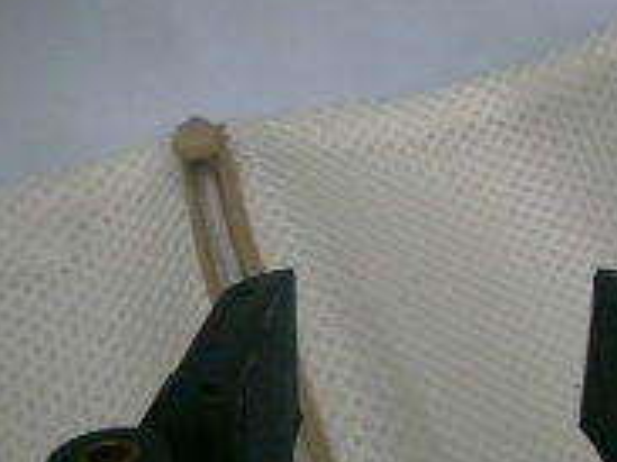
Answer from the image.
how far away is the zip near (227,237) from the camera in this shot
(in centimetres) The camera sees the zip near (227,237) at a depth of 20.0 cm.
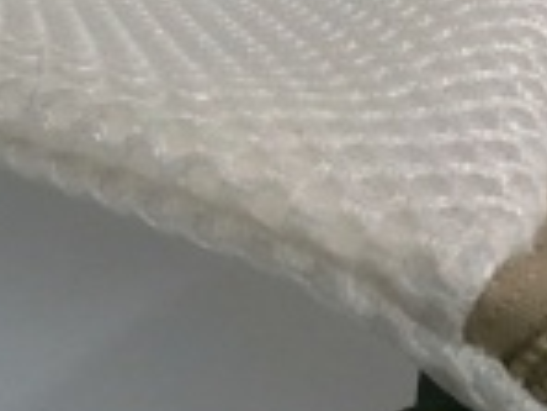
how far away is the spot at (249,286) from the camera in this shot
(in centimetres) The camera sees the spot at (249,286) at a depth of 13.9 cm.
